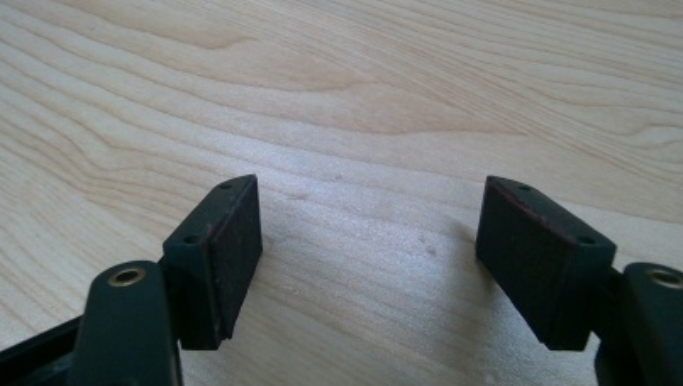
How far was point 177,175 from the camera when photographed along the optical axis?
121mm

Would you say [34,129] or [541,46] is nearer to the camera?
[34,129]

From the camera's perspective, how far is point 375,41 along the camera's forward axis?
0.151m

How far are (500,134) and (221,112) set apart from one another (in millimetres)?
101

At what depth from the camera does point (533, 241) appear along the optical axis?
0.076 metres

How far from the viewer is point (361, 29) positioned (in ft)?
0.507

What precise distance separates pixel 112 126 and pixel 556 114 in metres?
0.161

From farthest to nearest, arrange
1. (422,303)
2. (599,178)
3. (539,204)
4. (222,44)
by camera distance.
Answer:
(222,44) → (599,178) → (422,303) → (539,204)

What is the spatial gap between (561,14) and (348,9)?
0.095 m

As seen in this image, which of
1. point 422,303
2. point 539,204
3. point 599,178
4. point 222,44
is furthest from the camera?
point 222,44

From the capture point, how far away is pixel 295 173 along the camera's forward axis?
4.80 inches

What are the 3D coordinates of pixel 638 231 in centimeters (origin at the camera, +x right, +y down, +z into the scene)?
(9.3, 1.2, 11.5)

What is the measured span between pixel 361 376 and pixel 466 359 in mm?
28

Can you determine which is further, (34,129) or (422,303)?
(34,129)

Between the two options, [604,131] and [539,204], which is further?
[604,131]

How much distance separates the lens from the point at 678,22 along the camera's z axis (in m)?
0.160

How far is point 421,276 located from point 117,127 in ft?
0.377

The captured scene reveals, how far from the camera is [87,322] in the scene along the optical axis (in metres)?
0.052

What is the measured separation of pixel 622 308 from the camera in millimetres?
61

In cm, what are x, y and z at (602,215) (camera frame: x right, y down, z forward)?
(8.3, 0.7, 11.7)

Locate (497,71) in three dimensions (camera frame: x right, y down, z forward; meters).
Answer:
(0.062, -0.048, 0.145)

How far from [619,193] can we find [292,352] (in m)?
0.115

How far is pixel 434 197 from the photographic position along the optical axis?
4.67 inches
